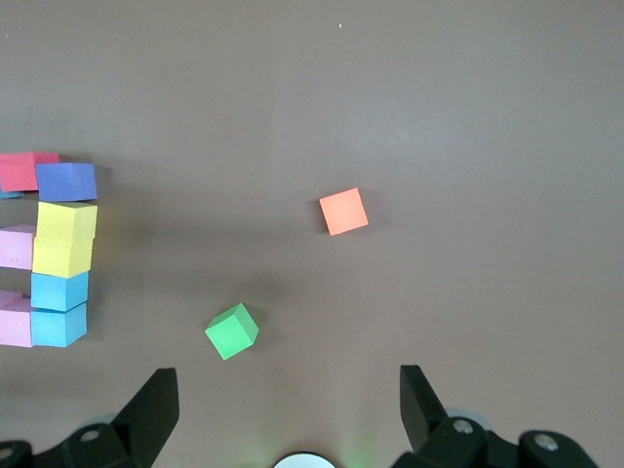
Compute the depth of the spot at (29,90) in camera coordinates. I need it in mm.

I'd say 634 millimeters.

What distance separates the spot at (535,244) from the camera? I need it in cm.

64.7 centimeters, roughly.

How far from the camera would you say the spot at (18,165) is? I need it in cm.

Close to 60.4 centimeters.

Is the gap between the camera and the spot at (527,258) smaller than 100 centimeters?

Yes

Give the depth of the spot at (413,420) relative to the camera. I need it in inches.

About 5.2 inches.

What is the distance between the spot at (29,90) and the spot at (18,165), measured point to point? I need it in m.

Around 0.137 meters, point to point.

